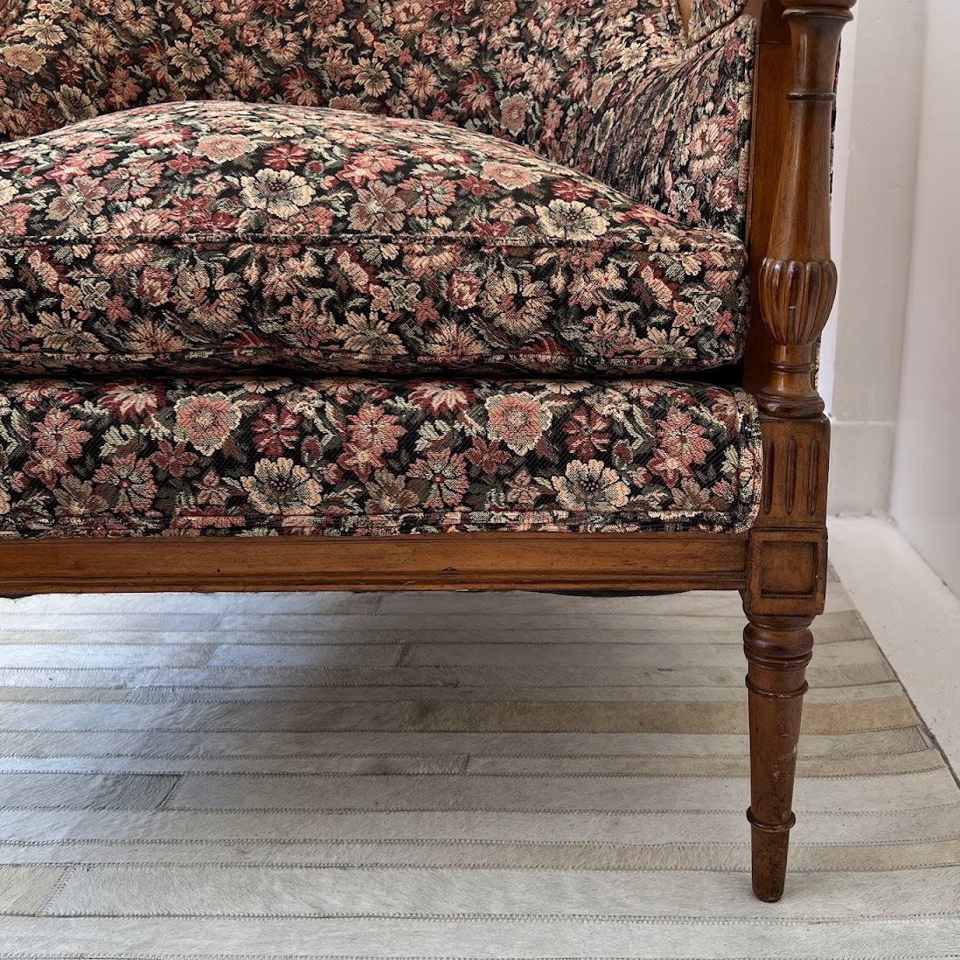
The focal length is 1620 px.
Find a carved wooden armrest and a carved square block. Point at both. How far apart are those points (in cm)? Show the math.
Carved wooden armrest: pixel (798, 149), depth: about 103.5 cm
Carved square block: pixel (787, 571), depth: about 107.8 cm
Difference in the image plane: about 27.3 cm
Depth difference = 107.8 - 103.5 = 4.3 cm
Distance = sqrt(difference in the image plane^2 + depth difference^2) = sqrt(27.3^2 + 4.3^2) = 27.6 cm
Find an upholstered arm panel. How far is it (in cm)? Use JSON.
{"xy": [684, 109], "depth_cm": 116.8}
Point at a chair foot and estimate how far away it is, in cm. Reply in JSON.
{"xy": [774, 739], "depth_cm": 109.3}
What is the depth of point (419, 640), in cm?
149.3
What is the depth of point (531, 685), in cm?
139.8
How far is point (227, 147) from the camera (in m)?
1.088
